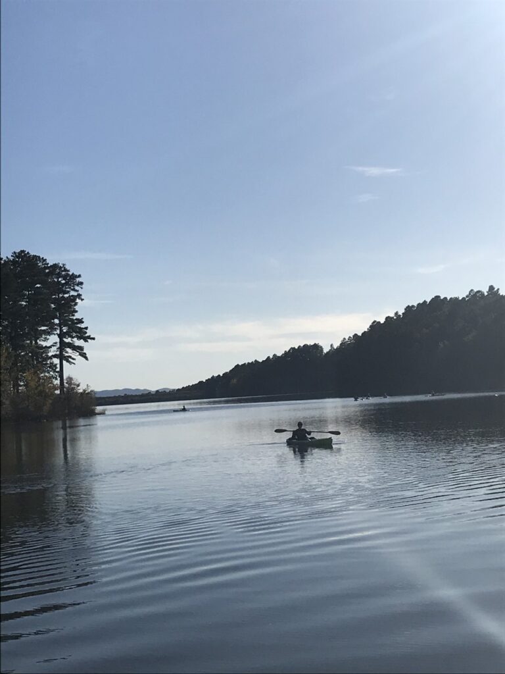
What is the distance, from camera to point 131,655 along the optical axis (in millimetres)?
7891

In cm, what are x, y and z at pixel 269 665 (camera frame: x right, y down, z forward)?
(20, 385, 764)

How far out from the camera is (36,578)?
11.1 m

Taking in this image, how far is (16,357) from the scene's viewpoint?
17.3m

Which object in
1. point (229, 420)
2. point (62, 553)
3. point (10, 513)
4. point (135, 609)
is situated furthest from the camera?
point (229, 420)

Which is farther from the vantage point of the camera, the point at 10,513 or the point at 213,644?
the point at 10,513

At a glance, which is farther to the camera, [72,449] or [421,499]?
[72,449]

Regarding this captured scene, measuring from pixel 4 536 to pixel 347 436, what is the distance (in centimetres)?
3097

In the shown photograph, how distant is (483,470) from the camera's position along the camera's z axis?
2241cm

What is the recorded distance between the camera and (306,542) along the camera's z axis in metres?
13.1

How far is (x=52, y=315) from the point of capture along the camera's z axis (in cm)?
3133

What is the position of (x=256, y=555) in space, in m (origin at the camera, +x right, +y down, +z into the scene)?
(0.08, 4.12, 12.27)

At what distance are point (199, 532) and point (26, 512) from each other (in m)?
6.12

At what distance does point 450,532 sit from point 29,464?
856 inches

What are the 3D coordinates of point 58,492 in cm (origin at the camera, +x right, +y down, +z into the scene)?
(-661, 527, 2216)

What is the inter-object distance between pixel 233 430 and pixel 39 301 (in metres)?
31.5

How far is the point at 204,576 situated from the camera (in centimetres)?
1102

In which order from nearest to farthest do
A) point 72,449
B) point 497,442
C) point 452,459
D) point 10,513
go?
1. point 10,513
2. point 452,459
3. point 497,442
4. point 72,449

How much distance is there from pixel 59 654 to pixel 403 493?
42.0 ft

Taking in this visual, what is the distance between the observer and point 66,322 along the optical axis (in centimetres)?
3722

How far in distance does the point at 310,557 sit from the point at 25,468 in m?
19.8

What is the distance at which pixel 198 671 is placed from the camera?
24.6 ft

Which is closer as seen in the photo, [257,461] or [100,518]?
[100,518]
